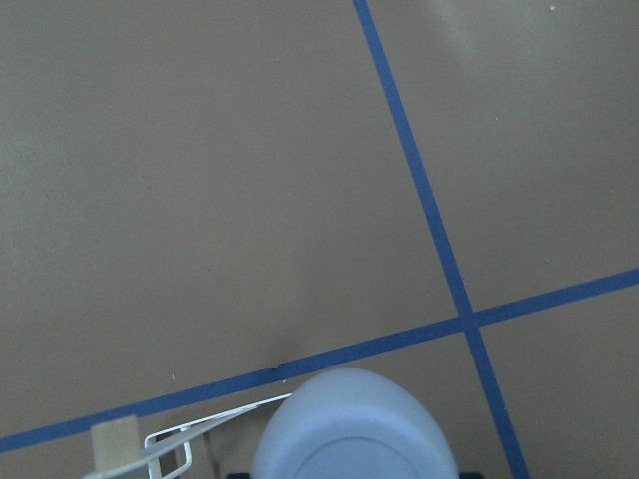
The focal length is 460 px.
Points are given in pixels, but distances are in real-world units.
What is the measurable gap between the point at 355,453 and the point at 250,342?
0.18 meters

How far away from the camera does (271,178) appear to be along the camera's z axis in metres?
0.34

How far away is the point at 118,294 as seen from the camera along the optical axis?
335 millimetres

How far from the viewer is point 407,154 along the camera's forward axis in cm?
33.9

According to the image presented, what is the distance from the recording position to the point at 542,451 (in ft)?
0.94

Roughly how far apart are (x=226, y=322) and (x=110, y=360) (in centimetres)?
8.6

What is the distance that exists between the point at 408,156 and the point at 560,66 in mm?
133

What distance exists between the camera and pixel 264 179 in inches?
13.59

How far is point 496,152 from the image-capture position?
13.14 inches

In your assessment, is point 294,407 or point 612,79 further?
point 612,79

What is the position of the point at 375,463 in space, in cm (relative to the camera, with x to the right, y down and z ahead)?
(1.8, 7.0, 14.5)

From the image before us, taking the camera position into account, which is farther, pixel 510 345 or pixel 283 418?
pixel 510 345

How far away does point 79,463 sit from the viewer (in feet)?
1.02

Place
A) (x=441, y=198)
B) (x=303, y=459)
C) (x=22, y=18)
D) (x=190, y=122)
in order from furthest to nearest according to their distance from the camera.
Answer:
1. (x=22, y=18)
2. (x=190, y=122)
3. (x=441, y=198)
4. (x=303, y=459)

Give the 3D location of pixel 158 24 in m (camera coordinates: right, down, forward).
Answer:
(-0.135, -0.181, 0.386)

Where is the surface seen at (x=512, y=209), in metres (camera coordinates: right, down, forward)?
(0.135, -0.023, 0.323)

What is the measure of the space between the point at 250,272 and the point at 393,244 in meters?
0.10

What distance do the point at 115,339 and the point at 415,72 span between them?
0.972 ft

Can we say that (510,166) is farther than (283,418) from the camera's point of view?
Yes

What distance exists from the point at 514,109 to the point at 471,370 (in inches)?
7.50

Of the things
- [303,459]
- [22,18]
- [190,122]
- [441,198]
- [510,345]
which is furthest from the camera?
[22,18]

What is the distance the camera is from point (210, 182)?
348mm

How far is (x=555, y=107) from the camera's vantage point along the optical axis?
1.107 feet
